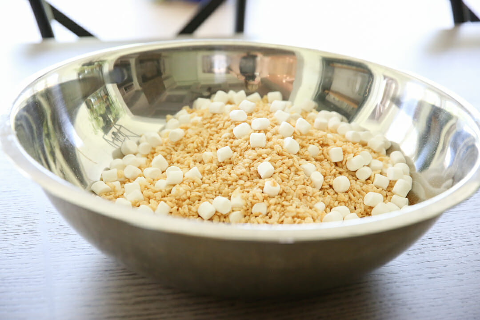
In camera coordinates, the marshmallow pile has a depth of 17.4 inches.
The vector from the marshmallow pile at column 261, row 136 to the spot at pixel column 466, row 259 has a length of 6.4 inches.
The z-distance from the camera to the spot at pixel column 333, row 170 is 17.3 inches.
